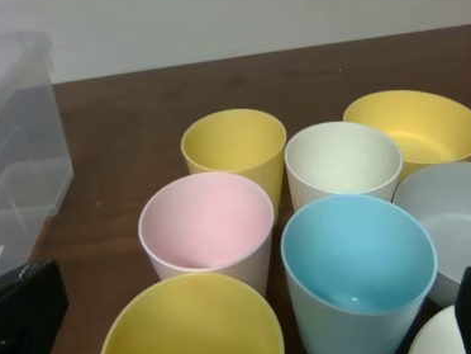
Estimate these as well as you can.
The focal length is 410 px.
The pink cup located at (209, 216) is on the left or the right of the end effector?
left

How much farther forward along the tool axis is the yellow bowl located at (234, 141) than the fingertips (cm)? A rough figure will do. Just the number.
23

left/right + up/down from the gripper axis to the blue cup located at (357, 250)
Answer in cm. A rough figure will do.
6 to the right, then 9 down

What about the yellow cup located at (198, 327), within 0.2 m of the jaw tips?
yes

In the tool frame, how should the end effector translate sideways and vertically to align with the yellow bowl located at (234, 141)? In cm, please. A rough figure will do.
2 to the left, then 6 down

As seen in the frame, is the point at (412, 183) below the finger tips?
no

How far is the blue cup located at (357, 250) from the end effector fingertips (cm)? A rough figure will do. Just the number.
17

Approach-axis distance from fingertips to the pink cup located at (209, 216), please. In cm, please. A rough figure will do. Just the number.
16

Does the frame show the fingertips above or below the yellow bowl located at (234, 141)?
below

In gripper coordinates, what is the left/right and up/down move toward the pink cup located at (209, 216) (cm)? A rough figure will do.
3 to the left, then 9 down

